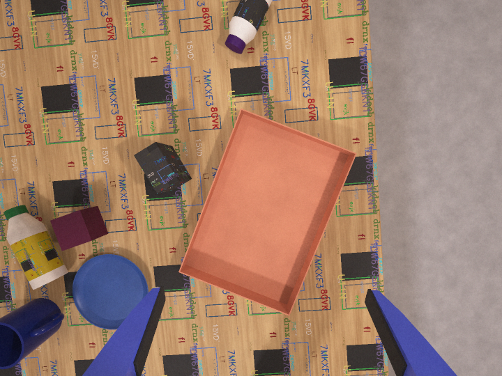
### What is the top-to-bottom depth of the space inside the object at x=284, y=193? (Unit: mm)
34

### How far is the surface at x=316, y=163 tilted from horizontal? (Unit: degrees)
0

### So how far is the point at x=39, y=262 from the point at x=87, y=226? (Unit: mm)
97

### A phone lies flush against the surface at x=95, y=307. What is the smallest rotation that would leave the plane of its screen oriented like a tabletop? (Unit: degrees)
0

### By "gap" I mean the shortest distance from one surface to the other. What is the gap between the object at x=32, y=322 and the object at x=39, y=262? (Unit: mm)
31

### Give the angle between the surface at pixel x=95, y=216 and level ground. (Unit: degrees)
90

